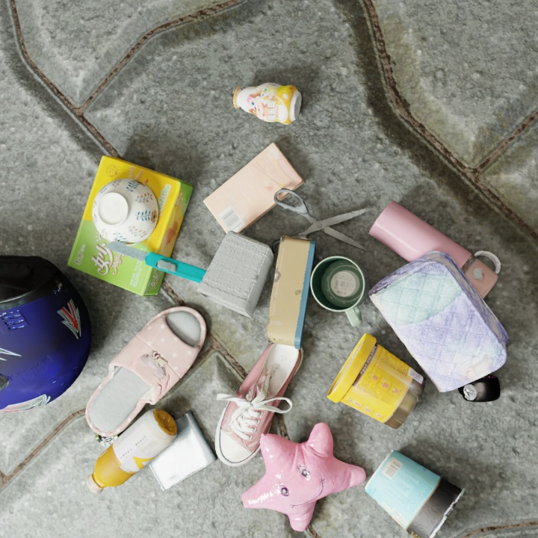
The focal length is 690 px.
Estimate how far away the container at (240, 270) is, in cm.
112.6
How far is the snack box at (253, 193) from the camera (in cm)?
115.9
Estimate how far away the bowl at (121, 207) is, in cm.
113.2
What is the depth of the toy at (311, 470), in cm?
110.4
